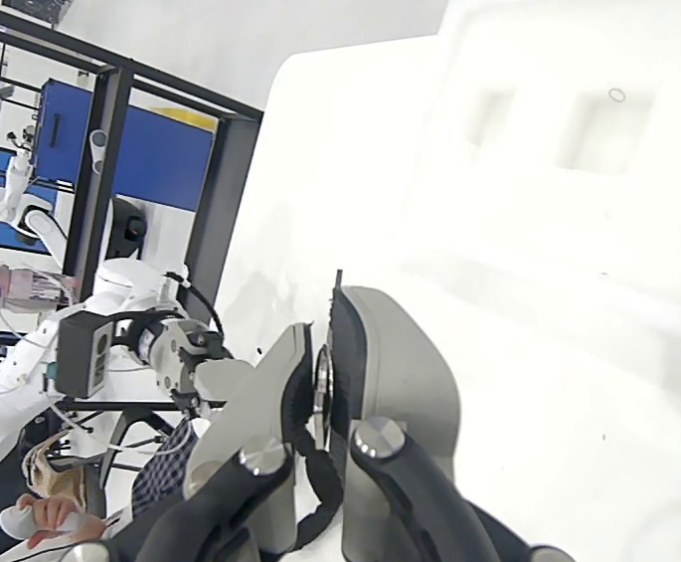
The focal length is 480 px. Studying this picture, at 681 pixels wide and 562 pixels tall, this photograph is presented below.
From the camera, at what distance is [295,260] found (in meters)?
0.617

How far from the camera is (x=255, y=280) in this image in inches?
27.35

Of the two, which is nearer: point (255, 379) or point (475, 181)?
point (255, 379)

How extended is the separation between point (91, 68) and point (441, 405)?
140.2cm

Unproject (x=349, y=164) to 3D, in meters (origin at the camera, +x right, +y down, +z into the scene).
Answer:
(0.004, -0.130, 0.552)

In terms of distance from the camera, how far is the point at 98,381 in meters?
0.383

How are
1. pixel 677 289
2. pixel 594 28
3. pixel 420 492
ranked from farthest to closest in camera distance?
pixel 594 28, pixel 677 289, pixel 420 492

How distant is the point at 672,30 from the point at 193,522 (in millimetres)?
340

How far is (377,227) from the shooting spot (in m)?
0.496

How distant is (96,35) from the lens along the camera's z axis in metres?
5.134

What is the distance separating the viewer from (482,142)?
0.366 meters

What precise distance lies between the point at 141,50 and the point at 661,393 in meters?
4.860

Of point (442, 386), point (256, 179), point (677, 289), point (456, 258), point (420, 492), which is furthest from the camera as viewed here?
point (256, 179)

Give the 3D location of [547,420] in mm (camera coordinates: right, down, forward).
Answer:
(142, 97, 323)

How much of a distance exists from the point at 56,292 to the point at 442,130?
107.1cm

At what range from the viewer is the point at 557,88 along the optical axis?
324mm

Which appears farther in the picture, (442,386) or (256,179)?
(256,179)

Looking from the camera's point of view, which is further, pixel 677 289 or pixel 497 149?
pixel 497 149

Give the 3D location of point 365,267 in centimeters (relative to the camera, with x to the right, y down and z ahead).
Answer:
(2.0, -1.3, 50.2)

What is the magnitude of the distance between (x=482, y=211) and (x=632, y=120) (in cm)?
10.8

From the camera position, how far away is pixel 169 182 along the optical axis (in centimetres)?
237.3

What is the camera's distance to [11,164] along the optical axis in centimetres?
279.2
